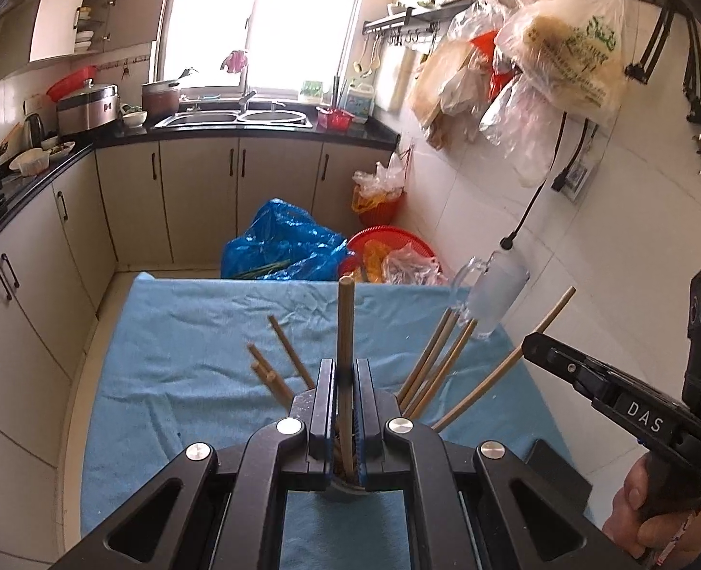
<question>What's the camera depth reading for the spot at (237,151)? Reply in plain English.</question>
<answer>Looking through the camera, the spot at (237,151) is about 111.4cm away.</answer>
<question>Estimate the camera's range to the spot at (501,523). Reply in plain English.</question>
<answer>The distance from the camera to the spot at (501,523) comes out to 4.0cm.</answer>
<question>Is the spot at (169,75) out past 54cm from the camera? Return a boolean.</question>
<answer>true</answer>
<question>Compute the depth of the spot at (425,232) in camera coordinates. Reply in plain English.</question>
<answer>Along the camera's viewing axis, the spot at (425,232) is 107.2cm out.</answer>
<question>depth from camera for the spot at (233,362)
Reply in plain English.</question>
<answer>Seen from the camera, the spot at (233,362) lies at a depth of 36.8cm.</answer>
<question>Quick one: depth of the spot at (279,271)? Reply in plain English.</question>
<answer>Looking through the camera, the spot at (279,271) is about 68.8cm away.</answer>
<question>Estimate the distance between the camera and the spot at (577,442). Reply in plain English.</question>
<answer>The spot at (577,442) lies at roughly 43.2cm from the camera.</answer>
